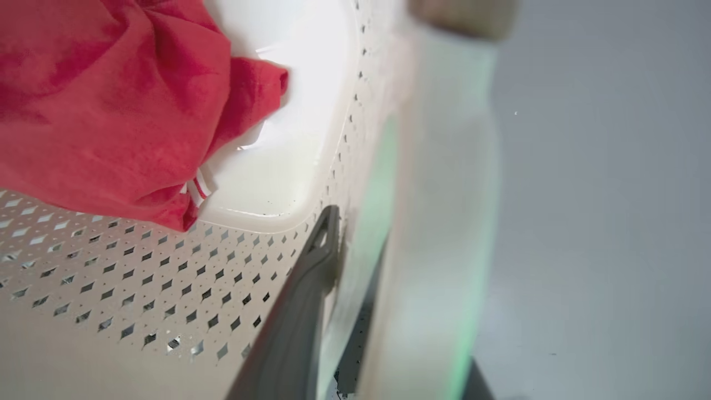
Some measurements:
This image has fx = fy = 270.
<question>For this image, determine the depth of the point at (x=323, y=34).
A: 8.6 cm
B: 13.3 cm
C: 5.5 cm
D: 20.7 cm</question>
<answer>D</answer>
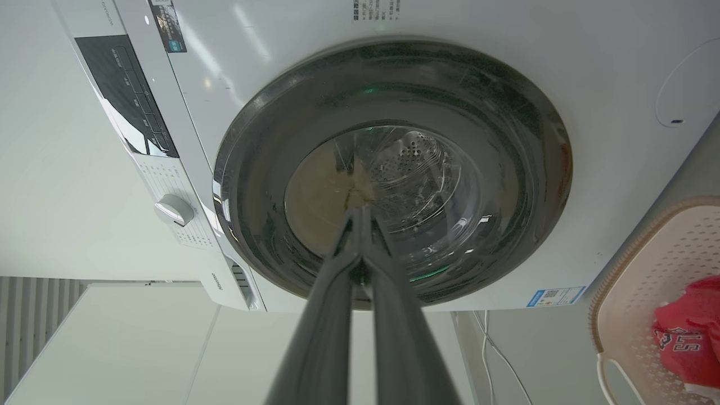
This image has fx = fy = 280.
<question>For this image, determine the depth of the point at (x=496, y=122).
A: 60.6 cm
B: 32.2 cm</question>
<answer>B</answer>
